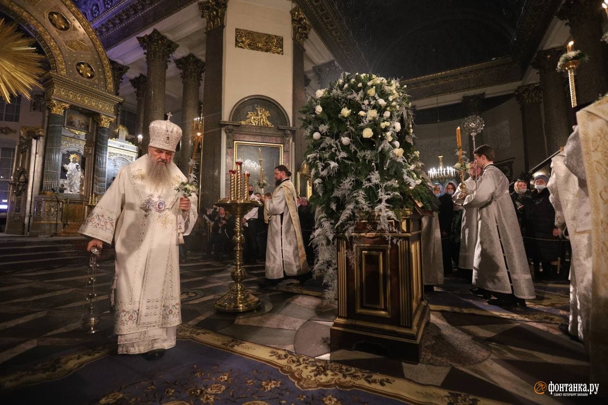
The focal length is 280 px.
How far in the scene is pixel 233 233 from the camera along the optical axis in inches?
319

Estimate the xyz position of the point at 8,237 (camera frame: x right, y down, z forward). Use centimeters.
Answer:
(-999, 117, 930)

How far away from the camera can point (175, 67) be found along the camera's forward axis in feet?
48.3

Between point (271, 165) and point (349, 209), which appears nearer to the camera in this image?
point (349, 209)

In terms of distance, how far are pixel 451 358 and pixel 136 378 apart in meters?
2.45

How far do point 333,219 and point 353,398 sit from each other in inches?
58.4

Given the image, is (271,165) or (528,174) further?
(271,165)

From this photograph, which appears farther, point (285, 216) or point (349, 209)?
point (285, 216)

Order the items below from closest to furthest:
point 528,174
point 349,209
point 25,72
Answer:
point 349,209 < point 528,174 < point 25,72

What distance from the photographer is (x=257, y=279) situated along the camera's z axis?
217 inches

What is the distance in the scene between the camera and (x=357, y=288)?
99.8 inches

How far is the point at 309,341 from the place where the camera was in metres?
2.64

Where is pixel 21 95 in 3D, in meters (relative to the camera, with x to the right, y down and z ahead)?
(-16.82, -6.40, 16.41)

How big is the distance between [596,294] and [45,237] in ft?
41.2

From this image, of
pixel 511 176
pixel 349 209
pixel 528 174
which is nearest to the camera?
pixel 349 209

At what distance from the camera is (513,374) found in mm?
2018

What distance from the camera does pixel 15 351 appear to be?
7.88 ft

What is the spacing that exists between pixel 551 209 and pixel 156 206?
7.21 m

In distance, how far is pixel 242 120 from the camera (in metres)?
9.50

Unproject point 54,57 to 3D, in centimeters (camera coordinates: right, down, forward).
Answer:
(-909, -529, 1003)

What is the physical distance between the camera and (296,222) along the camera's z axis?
5039 millimetres

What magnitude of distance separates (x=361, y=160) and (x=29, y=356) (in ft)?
10.8

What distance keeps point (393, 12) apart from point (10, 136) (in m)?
23.8
